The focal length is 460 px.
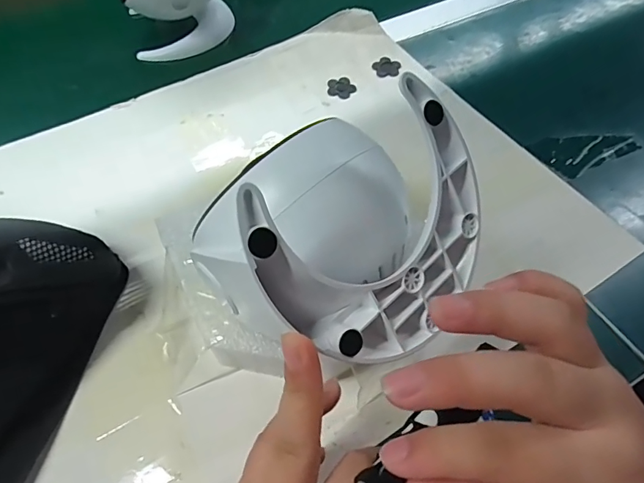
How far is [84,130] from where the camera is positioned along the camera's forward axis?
38.3cm

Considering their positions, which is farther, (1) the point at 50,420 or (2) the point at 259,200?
(1) the point at 50,420

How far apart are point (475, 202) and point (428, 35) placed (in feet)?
1.04

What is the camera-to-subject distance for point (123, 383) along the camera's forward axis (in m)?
0.27

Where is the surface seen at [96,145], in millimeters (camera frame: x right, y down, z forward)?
(-186, -79, 375)

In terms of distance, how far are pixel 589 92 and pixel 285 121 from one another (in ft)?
0.89

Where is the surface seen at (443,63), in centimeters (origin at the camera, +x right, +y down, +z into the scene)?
(11.7, -17.2, 43.9)

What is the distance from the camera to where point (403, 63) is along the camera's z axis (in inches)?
17.02

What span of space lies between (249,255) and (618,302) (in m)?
0.26

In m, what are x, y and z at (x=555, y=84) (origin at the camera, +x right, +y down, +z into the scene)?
(0.207, -0.140, 0.404)

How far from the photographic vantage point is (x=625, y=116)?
392 millimetres

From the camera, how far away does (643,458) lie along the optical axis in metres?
0.14

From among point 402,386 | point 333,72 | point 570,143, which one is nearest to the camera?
point 402,386

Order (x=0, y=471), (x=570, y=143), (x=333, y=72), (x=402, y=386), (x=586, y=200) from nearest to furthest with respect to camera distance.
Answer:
1. (x=402, y=386)
2. (x=0, y=471)
3. (x=586, y=200)
4. (x=570, y=143)
5. (x=333, y=72)

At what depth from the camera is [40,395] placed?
0.838ft

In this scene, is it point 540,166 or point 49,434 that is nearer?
point 49,434

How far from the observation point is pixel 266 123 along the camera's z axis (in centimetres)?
39.0

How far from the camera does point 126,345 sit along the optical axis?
0.910 ft

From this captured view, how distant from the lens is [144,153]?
1.219 feet

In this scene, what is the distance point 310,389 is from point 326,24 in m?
0.40

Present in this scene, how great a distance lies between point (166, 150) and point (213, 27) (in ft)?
0.57

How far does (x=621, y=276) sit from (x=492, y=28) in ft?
0.96

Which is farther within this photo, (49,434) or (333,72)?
(333,72)
